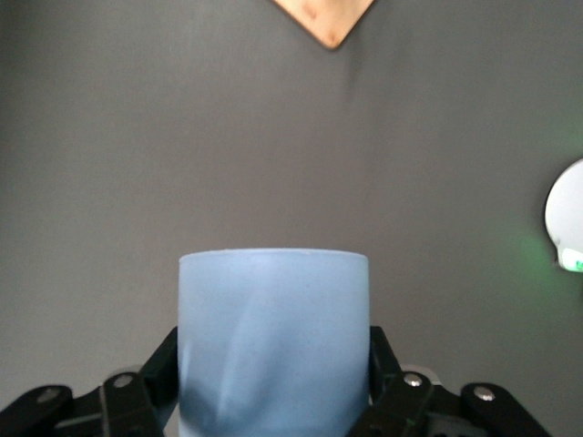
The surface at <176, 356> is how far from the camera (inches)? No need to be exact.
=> roughly 5 in
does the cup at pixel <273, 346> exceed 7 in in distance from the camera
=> no
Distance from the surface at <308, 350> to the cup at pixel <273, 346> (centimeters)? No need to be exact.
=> roughly 1 cm
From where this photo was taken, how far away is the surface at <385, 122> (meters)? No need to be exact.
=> roughly 0.48 m
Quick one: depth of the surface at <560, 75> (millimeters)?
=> roughly 471 mm
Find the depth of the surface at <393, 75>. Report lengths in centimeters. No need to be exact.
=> roughly 47 cm
